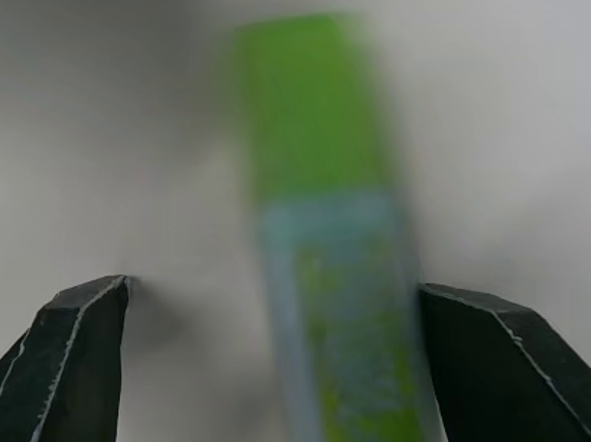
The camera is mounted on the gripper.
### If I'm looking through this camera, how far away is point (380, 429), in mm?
Point (380, 429) sits about 87 mm away.

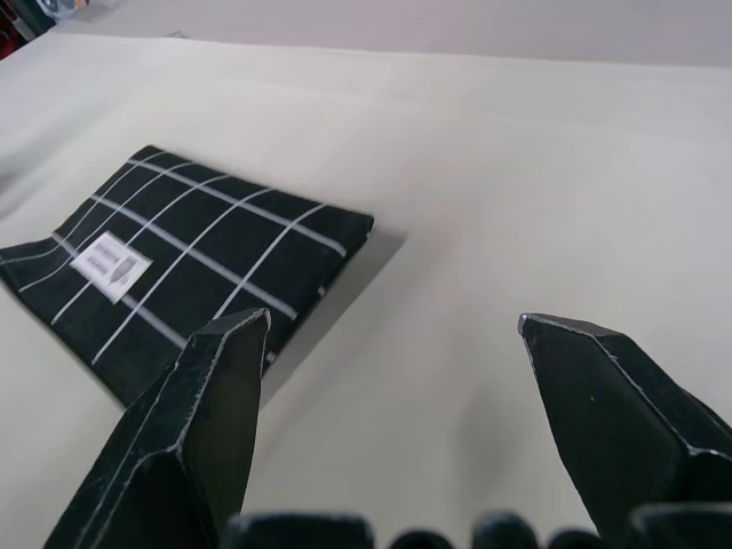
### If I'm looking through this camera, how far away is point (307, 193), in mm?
Point (307, 193) sits about 260 mm away.

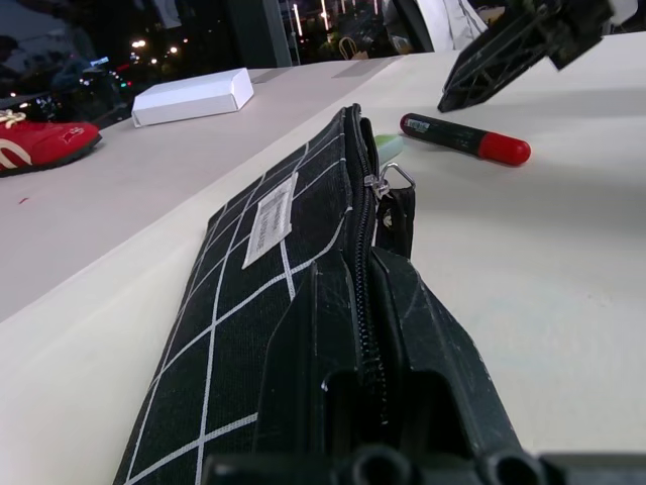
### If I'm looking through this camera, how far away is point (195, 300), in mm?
Point (195, 300) sits about 188 mm away.

